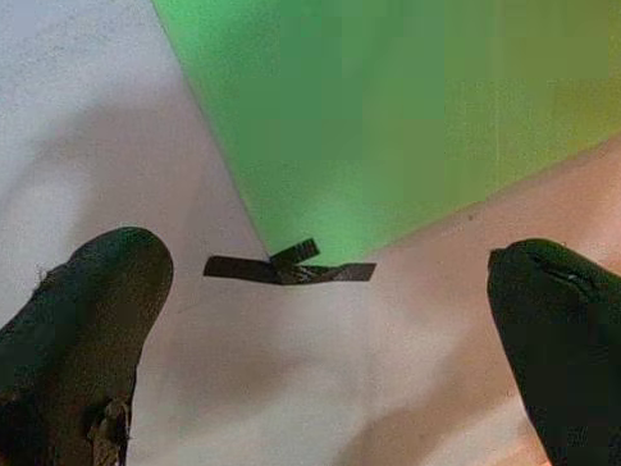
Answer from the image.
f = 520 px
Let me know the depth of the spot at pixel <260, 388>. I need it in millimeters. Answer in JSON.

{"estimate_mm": 401}

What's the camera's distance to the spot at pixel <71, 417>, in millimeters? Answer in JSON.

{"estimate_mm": 64}

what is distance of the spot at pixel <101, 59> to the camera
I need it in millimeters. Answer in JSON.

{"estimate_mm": 216}

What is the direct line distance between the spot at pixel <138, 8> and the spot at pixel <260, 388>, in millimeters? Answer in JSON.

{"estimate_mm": 287}

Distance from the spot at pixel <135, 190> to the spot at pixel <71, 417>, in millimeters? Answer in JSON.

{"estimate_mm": 210}

